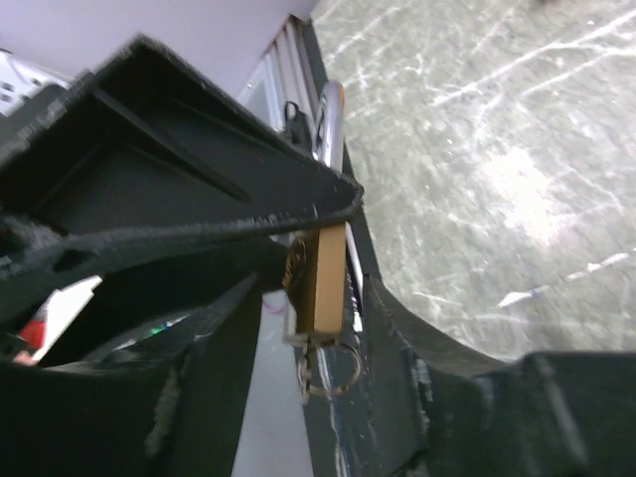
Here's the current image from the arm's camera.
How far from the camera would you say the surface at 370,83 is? Approx. 0.450 m.
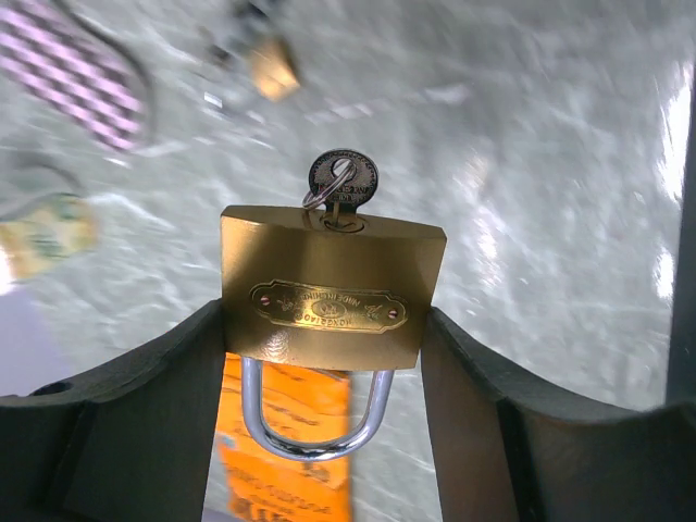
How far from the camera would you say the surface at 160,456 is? Approx. 0.087 m.
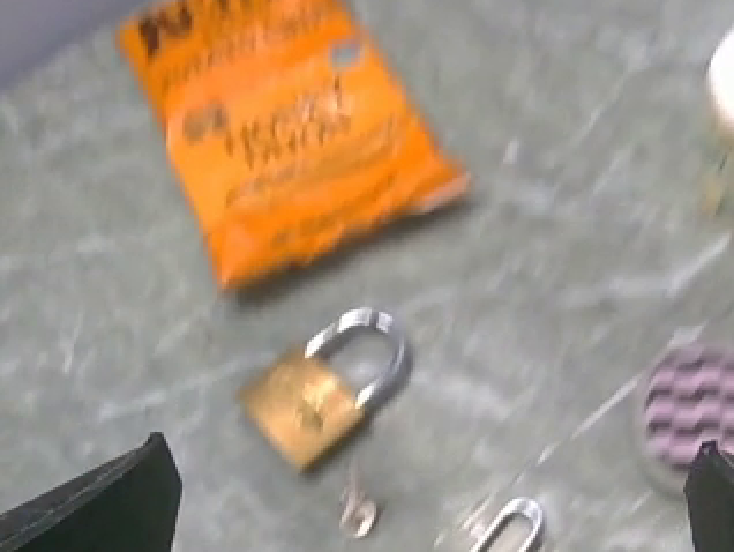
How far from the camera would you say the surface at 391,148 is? Approx. 0.607 m.
